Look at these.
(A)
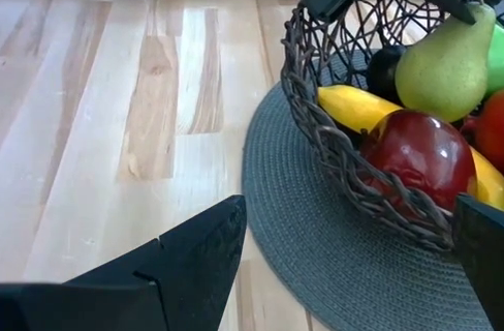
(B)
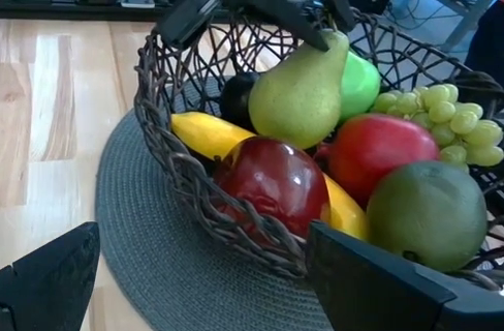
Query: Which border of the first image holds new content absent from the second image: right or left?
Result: left
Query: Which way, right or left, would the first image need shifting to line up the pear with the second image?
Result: left
